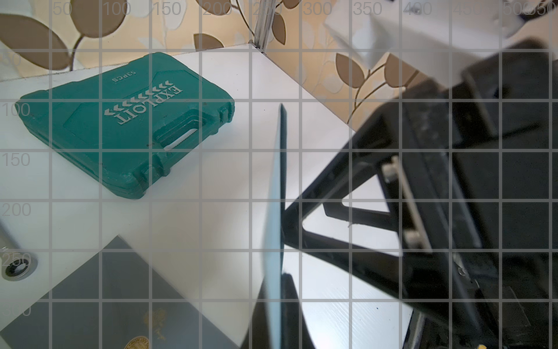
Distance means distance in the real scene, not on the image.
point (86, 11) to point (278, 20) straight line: 48.6 centimetres
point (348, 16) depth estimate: 9.9 centimetres
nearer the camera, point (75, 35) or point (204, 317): point (204, 317)
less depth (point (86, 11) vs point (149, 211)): point (149, 211)
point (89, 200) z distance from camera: 26.2 centimetres
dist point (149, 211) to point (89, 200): 7.6 centimetres
